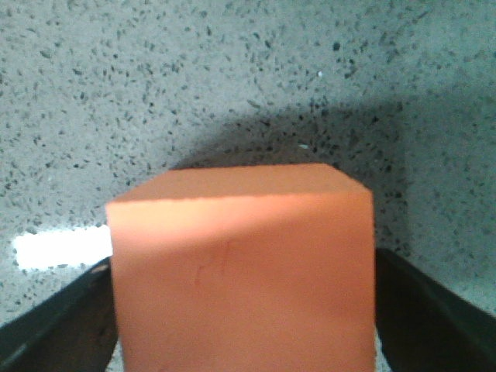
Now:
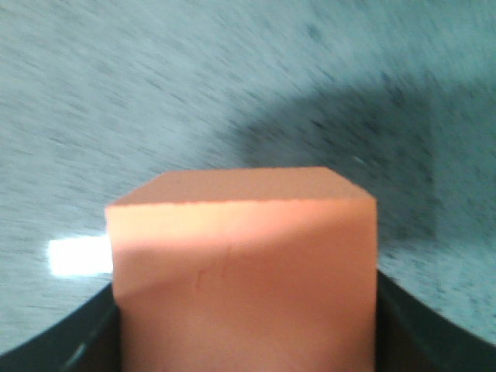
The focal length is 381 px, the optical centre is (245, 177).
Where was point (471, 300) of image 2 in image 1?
hidden
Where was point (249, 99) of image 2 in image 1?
[162, 71]
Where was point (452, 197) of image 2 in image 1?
[411, 187]
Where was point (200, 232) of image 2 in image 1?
moved
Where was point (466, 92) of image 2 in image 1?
[426, 59]
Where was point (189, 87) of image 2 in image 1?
[84, 56]
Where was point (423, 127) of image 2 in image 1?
[375, 103]
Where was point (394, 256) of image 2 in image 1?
hidden
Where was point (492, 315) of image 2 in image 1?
hidden
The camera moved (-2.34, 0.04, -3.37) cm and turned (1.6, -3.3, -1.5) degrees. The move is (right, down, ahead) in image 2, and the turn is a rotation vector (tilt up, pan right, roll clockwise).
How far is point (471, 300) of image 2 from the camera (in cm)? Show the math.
Match in image 1: hidden, so can't triangulate
Depth ≈ 18.1 cm
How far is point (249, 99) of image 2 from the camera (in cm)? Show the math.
Match in image 1: (162, 71)
Lens distortion: small
Without the rotation = (162, 71) rotated by (-1.6, 3.3, 1.5) degrees = (188, 82)
Parallax in x = 188 - 249 = -61 px
Pixels from centre = 188 - 245 = -57 px
Depth = (focal length * move right - pixels from centre * move ahead) / parallax = (381 * (-2.34) - (-57) * (-3.37)) / (-61) = (-891.54 - 192.09) / (-61) = -1083.63 / (-61) = 17.8 cm
